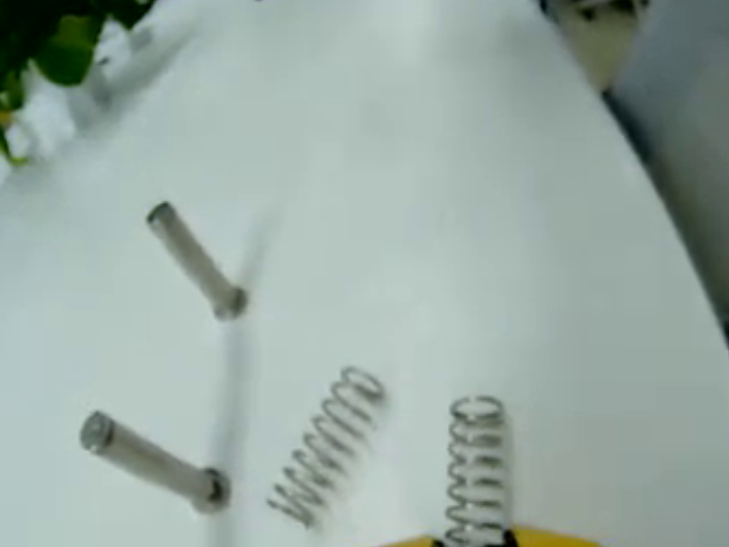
How far into the scene is pixel (513, 55), counting from the camera? In inches, please. Leave out the unit.
Answer: 10.9
How far into the scene is pixel (171, 307), counting from the camera? In inches, please. Leave out the unit.
Answer: 8.4
How far into the scene is pixel (710, 200), counting from the camera? In inches, please. Leave out the unit.
Answer: 6.6
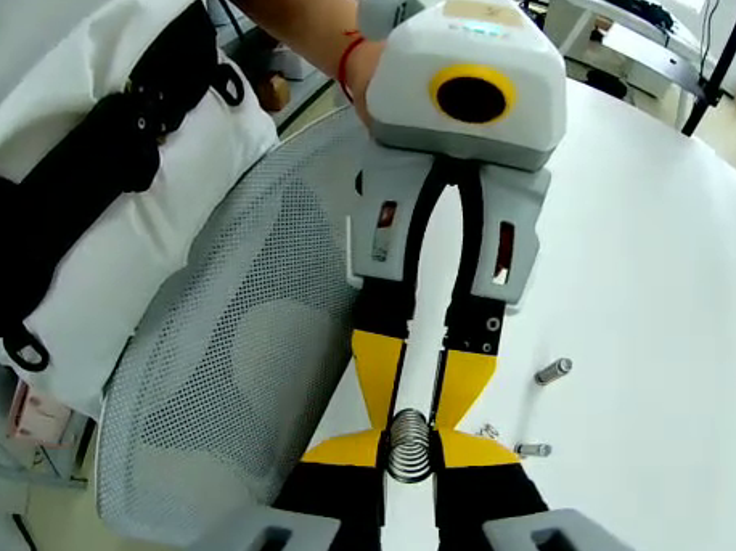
How far into the scene is pixel (696, 354), counting from the camera? In inches, please. Leave out the unit.
Answer: 10.4
How far into the scene is pixel (450, 238), counting from the camera? In inches, please. Leave out the unit.
Answer: 14.8
How far into the scene is the spring at (407, 442), counting from the camera? In inches, please. Leave out the unit.
Answer: 4.3
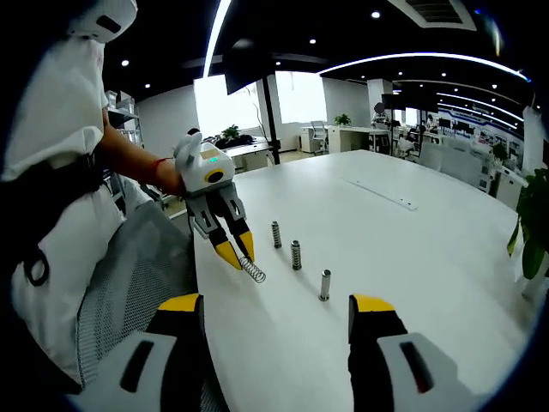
How far into the scene is the held spring at (253, 269), counting from the camera? In inches, please. Leave out the unit.
Answer: 9.5
How far into the scene is the bare pin at (325, 284), counting from the camera? In inches, please. Leave out the unit.
Answer: 9.1
How far into the scene is pixel (135, 270), counting from the camera? In inches, please. Leave out the unit.
Answer: 8.9
